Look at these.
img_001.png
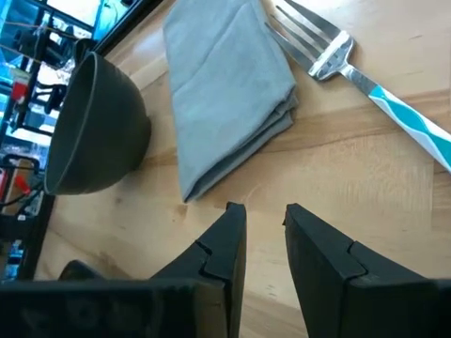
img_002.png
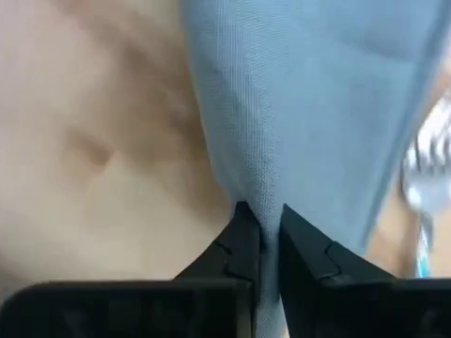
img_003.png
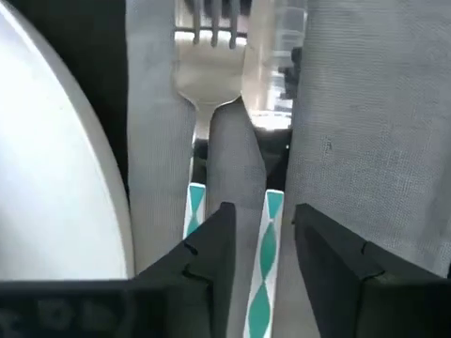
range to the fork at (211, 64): 11.1 centimetres
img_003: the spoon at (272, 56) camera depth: 10.3 centimetres
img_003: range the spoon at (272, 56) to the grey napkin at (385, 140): 4.9 centimetres
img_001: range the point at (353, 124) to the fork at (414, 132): 3.4 centimetres
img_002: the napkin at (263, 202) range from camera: 9.8 centimetres
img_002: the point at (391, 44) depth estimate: 12.8 centimetres
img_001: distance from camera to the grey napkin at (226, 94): 21.8 centimetres
